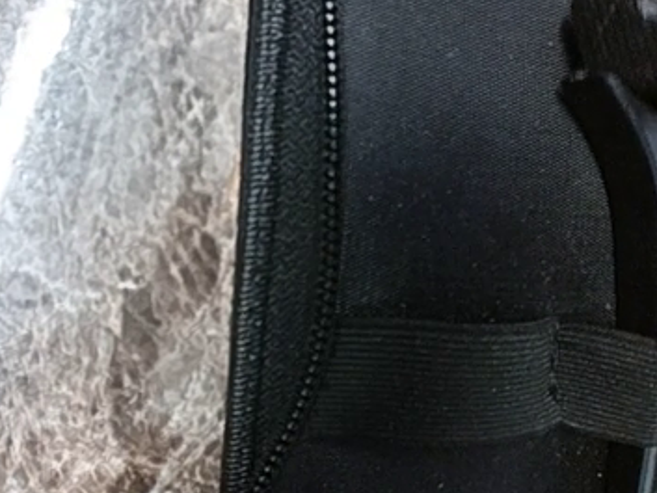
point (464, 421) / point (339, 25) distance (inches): 2.5
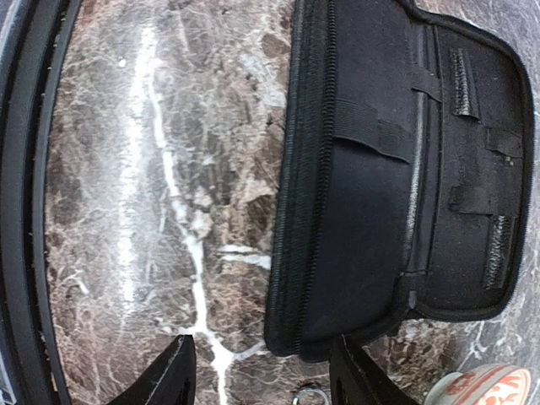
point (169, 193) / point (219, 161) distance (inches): 1.3
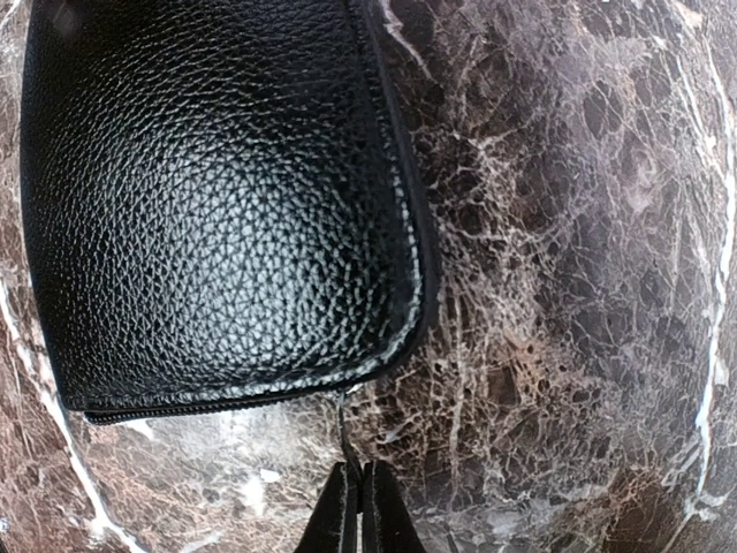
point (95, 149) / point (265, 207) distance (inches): 2.0
